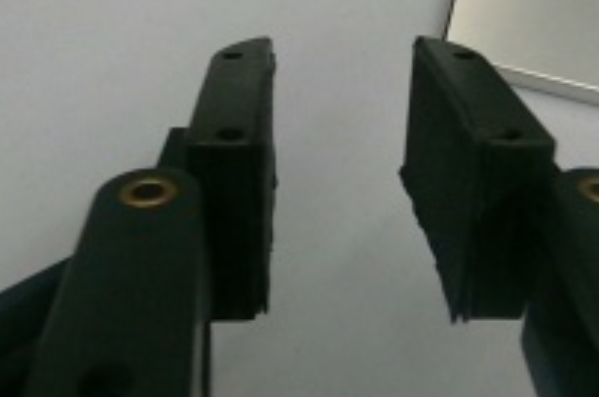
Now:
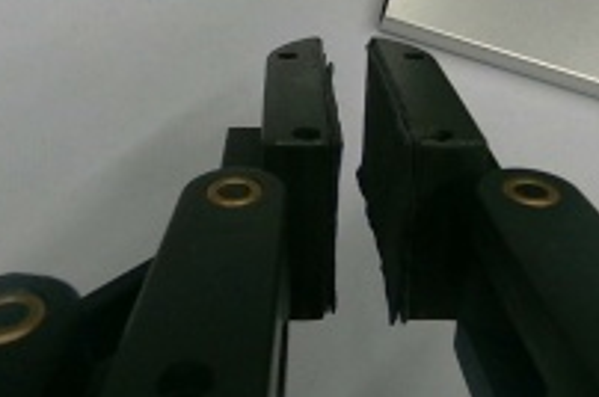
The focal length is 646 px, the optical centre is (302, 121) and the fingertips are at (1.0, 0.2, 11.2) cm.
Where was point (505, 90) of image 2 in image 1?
[560, 114]
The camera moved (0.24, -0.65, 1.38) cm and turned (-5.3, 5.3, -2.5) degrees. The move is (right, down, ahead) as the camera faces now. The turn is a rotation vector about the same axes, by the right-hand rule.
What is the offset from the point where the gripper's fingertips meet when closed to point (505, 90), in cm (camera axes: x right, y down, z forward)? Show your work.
In image 1: (560, 114)
Lens distortion: small
Corrected for the turn = (560, 114) rotated by (5.3, -5.3, 2.5) degrees = (495, 65)
Shift in y = 65 - 90 = -25 px
Pixels from centre = 65 - 121 = -56 px
Depth = (focal length × move down - pixels from centre × move ahead) / shift = (646 × (-0.65) - (-56) × 1.38) / (-25) = (-419.9 - (-77.28)) / (-25) = -342.62 / (-25) = 13.7 cm
Right of the camera = (x - centre x) × depth / focal length = (505 - 302) × 13.7 / 646 = 4.3 cm
Down from the camera = (y - centre y) × depth / focal length = (90 - 121) × 13.7 / 646 = -0.7 cm
From the fingertips = (right, down, depth) - fingertips = (4.3, -0.7, 13.7) - (1.0, 0.2, 11.2) = (3.3, -0.9, 2.5) cm
Is that point where the fingertips would close? no
